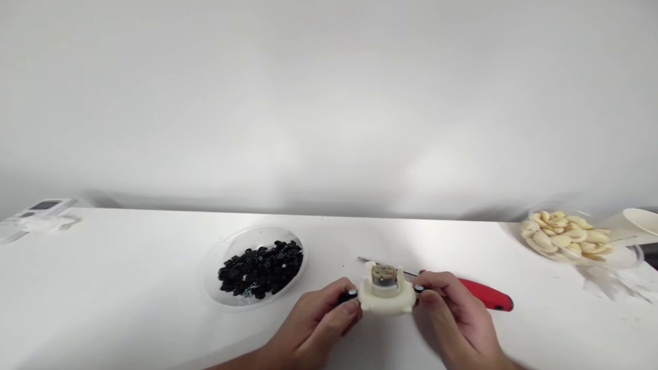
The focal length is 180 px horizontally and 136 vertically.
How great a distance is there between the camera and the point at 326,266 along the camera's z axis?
0.981 feet

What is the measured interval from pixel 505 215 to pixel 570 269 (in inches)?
8.37

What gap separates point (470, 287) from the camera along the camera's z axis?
230 mm

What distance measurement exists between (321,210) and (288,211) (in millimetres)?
84

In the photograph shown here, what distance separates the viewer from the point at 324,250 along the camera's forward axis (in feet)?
1.045

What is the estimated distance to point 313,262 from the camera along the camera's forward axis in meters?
0.304

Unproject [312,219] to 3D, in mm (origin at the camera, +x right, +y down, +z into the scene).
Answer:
(-31, 93, 372)

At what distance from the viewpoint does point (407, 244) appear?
12.10 inches

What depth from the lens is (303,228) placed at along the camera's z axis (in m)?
0.353

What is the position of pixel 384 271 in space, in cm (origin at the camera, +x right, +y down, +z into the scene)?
(6.1, 12.4, 18.8)

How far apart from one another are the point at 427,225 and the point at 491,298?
0.155 m

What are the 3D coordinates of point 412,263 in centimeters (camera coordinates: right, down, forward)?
(13.9, 17.3, 28.2)

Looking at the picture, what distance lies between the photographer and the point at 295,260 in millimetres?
276

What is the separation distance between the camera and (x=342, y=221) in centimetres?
36.1

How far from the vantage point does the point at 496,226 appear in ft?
1.047

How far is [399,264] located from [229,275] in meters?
0.252
